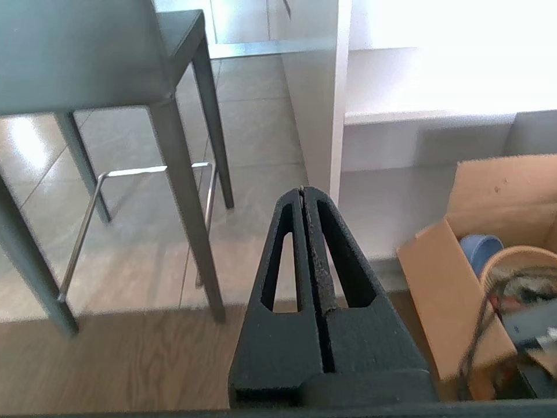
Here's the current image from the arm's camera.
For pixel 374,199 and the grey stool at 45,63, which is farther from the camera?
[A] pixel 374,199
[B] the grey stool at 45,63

A

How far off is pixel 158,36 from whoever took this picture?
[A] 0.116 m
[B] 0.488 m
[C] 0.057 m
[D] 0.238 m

B

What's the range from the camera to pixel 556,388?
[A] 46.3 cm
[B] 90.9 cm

A

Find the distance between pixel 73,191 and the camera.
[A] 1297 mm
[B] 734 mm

A

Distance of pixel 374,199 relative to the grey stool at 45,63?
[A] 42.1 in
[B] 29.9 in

B

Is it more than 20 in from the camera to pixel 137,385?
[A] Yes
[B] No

A

